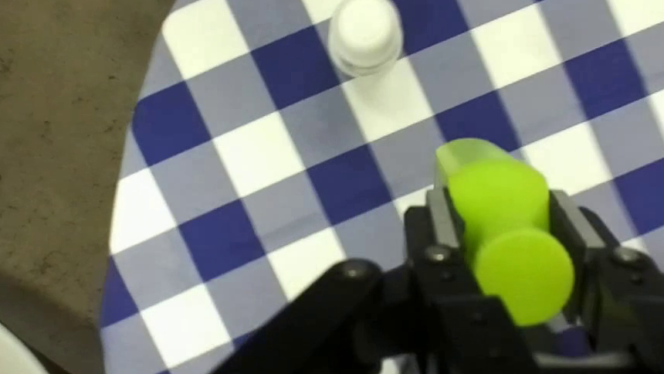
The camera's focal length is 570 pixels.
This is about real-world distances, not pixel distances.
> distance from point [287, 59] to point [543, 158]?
My estimate is 172mm.
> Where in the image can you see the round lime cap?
[525, 277]
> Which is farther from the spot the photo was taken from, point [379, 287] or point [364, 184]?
Point [364, 184] is further away.
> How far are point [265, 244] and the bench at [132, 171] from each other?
This photo doesn't show any bench.
